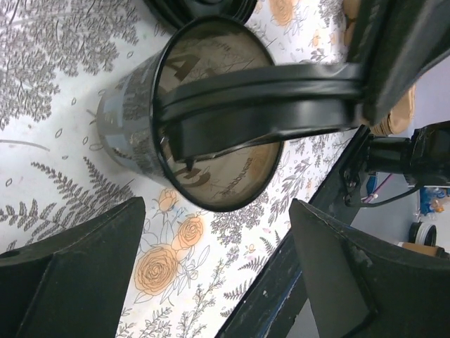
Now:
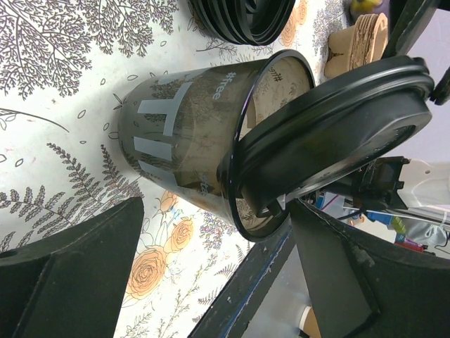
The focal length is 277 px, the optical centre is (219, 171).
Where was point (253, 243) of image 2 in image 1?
[283, 235]
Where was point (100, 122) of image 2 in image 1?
[79, 138]
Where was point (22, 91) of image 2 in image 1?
[0, 122]
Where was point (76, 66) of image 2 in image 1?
[45, 92]
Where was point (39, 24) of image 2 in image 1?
[3, 65]
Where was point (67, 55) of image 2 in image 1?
[35, 85]
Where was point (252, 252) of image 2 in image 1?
[286, 244]
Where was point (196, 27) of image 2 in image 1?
[164, 31]
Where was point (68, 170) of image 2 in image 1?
[55, 183]
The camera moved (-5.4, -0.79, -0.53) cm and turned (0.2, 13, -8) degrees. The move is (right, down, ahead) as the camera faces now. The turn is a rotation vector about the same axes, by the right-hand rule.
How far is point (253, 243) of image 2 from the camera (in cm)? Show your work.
Same point in image 1: (283, 235)
Lens distortion: small
With the camera's turn undone = (283, 235) rotated by (-0.2, -13, 8) degrees = (210, 238)
Parallax in x = 210 - 253 = -43 px
Pixels from centre = 210 - 219 = -9 px
Depth = (focal length * move right - pixels from centre * move ahead) / parallax = (277 * (-5.4) - (-9) * (-0.53)) / (-43) = (-1495.8 - 4.77) / (-43) = -1500.57 / (-43) = 34.9 cm
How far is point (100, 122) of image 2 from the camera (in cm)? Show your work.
Same point in image 1: (79, 138)
Lens distortion: small
With the camera's turn undone = (79, 138) rotated by (-0.2, -13, 8) degrees = (-4, 107)
Parallax in x = -4 - 100 = -104 px
Pixels from centre = -4 - 219 = -223 px
Depth = (focal length * move right - pixels from centre * move ahead) / parallax = (277 * (-5.4) - (-223) * (-0.53)) / (-104) = (-1495.8 - 118.19) / (-104) = -1613.99 / (-104) = 15.5 cm
